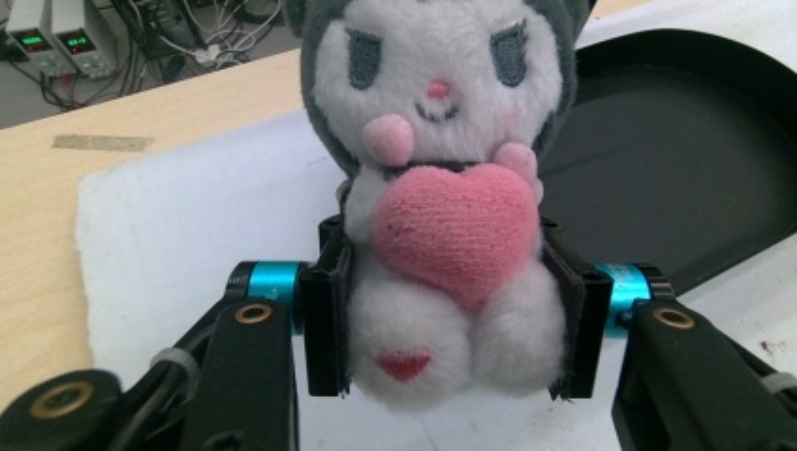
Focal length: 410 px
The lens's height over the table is 21.2 centimetres.
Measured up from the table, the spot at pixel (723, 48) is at 4.1 centimetres.
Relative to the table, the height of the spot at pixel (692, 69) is 2.1 centimetres.
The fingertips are 11.1 centimetres off the table.
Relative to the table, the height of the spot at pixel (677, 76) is 1.7 centimetres.
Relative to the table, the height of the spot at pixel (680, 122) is 1.5 centimetres.
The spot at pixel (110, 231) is 1.6 centimetres above the table.
